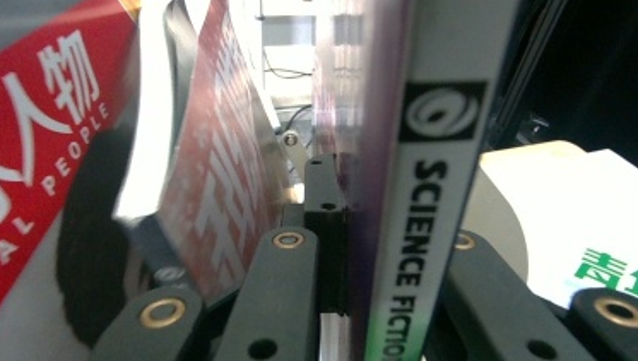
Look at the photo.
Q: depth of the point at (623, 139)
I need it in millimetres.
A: Around 1278mm.
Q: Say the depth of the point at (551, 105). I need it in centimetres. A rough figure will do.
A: Around 157cm.
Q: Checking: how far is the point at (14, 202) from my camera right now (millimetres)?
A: Around 105mm.
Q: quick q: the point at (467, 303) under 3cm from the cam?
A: No.
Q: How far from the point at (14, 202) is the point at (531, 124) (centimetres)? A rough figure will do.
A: Around 194cm.
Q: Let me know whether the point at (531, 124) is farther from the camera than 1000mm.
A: Yes.
